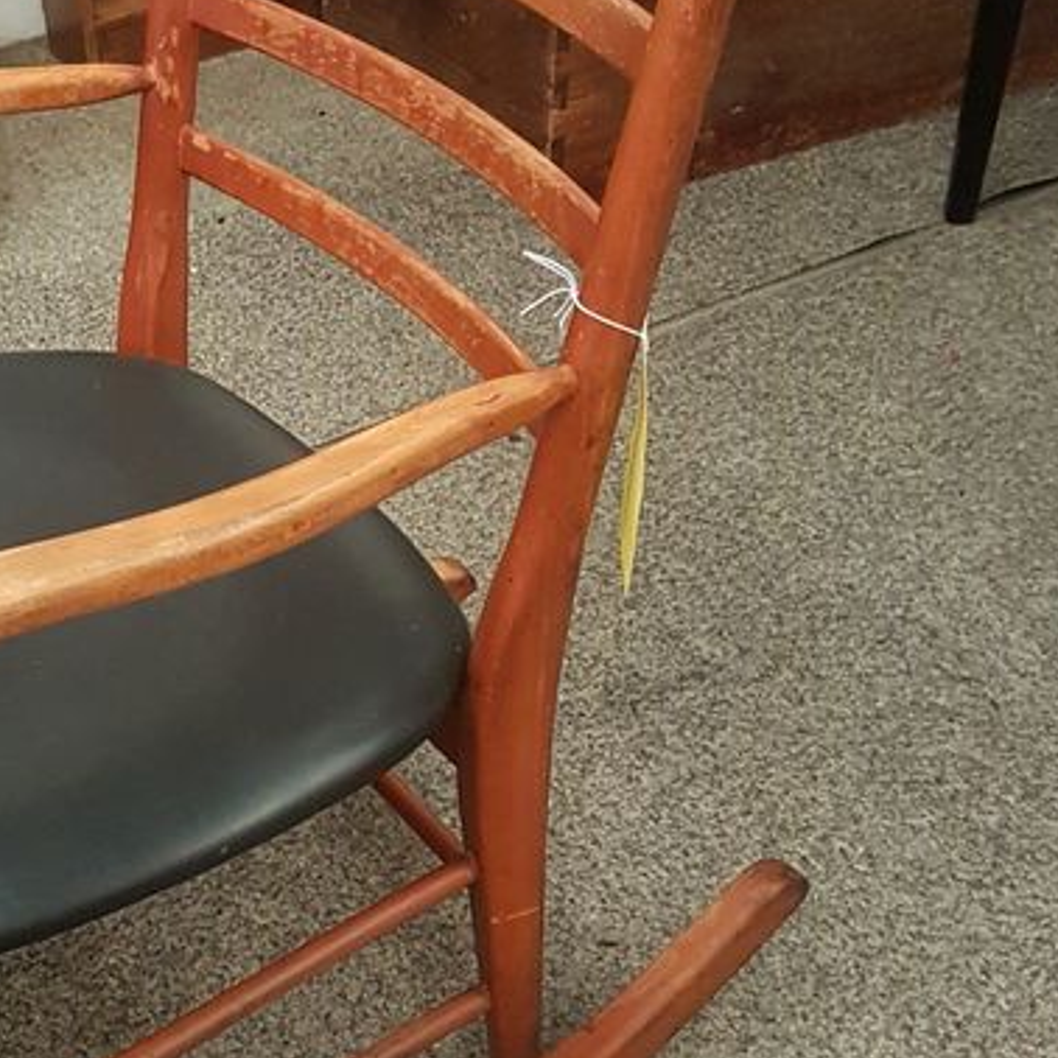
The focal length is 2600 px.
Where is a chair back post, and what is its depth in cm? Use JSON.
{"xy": [673, 113], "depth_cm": 126.3}
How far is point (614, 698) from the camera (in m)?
1.973
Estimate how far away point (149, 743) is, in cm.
132.8
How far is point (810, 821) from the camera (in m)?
1.845
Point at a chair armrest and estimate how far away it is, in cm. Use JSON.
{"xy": [121, 549], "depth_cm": 114.8}
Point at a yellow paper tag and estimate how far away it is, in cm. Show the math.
Pixel: (633, 477)
Endpoints: (625, 589), (645, 354)
Apparent size = √((645 − 625)² + (589 − 354)²) = 236 px
Actual size ≈ 13.8 cm
Distance from the camera = focal length × actual size ÷ apparent size = 2600 × 13.8 ÷ 236 = 152.0 cm
